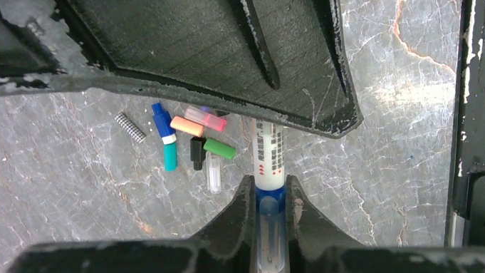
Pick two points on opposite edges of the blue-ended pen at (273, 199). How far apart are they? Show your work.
Actual span ≈ 1.0 cm
Opposite edges: (256, 200), (284, 199)
Apparent span = √((284 − 256)² + (200 − 199)²) = 28 px
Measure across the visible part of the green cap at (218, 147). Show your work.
Actual span ≈ 3.1 cm
Opposite edges: (205, 143), (235, 154)
Apparent span = √((235 − 205)² + (154 − 143)²) = 32 px
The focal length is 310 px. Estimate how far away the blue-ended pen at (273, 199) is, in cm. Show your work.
Distance from the camera = focal length × actual span ÷ apparent span = 310 × 1.0 ÷ 28 = 11.1 cm
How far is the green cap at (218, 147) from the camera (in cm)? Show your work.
Distance from the camera = focal length × actual span ÷ apparent span = 310 × 3.1 ÷ 32 = 30.0 cm
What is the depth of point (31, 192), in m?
0.381
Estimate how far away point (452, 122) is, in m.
0.267
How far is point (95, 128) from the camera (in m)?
0.332
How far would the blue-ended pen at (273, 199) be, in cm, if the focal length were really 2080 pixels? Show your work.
Distance from the camera = focal length × actual span ÷ apparent span = 2080 × 1.0 ÷ 28 = 74.3 cm
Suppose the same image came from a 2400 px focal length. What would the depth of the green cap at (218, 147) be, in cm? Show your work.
Distance from the camera = focal length × actual span ÷ apparent span = 2400 × 3.1 ÷ 32 = 232.5 cm
